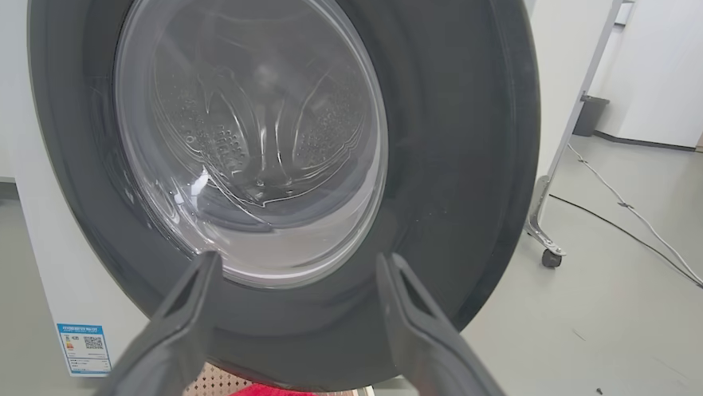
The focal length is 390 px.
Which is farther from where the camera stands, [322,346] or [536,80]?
[322,346]

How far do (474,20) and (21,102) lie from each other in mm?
420

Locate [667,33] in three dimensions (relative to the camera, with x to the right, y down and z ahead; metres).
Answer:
(1.943, -1.008, 2.605)

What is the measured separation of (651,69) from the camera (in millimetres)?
2703

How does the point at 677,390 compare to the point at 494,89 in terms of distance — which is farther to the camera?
the point at 677,390

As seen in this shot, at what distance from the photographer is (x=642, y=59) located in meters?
2.672

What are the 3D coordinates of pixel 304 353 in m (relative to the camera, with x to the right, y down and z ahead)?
(-0.038, 0.125, 0.305)

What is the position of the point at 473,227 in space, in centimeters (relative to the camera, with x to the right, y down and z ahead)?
(6.8, 1.7, 22.9)

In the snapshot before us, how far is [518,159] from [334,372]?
0.204m

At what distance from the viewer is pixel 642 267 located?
1.449m

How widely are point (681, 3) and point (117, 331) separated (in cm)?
335.6

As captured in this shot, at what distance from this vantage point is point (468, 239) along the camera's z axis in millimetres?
232

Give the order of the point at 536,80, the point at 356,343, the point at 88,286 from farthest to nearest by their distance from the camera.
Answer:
the point at 88,286, the point at 356,343, the point at 536,80

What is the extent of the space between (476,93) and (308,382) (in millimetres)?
246

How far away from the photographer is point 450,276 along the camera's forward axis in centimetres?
24.1

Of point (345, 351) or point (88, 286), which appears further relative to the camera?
point (88, 286)

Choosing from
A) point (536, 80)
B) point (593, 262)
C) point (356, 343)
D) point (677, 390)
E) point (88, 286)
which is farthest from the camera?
point (593, 262)

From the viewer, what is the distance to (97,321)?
1.649ft

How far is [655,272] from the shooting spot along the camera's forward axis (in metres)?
1.439

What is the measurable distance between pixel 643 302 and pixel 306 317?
1.338 metres

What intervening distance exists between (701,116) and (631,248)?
1968mm

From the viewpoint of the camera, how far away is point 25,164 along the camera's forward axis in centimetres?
38.1

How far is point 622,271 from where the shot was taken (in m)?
1.401
